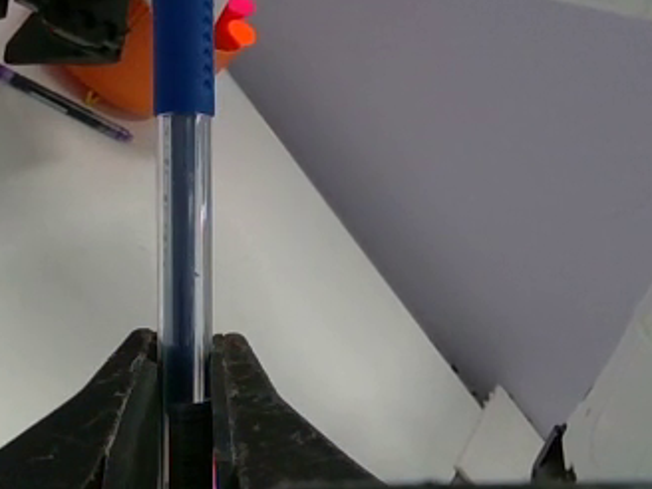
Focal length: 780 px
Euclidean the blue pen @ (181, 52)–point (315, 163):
73 centimeters
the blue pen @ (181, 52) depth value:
12 centimeters
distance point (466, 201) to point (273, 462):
74 centimeters
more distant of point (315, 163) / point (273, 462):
point (315, 163)
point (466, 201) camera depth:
81 centimeters
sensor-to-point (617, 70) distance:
74 centimeters
